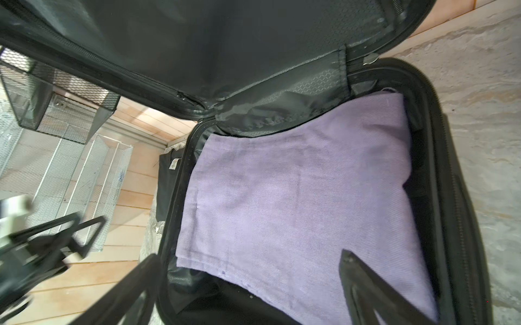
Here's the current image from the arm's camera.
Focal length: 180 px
Q: how far ahead along the gripper direction is the purple cloth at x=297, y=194
A: 5.4 inches
Q: Does the purple cloth appear on the left or right relative to the tool tip?
A: right
